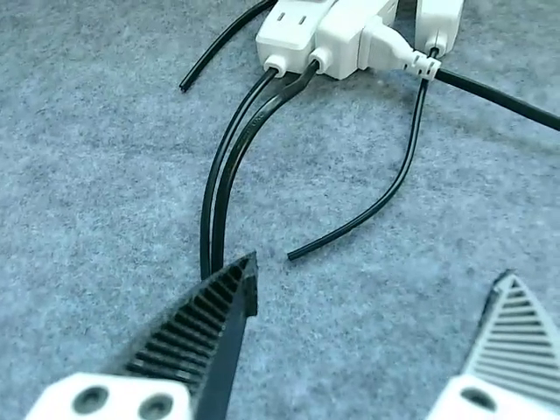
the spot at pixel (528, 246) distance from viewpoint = 16.0 centimetres
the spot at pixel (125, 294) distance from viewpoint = 17.4 centimetres
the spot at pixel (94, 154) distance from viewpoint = 20.9 centimetres
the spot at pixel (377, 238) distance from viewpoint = 17.0 centimetres
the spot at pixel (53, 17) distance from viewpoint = 26.0 centimetres
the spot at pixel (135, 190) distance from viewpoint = 19.6 centimetres
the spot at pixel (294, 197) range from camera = 18.3 centimetres
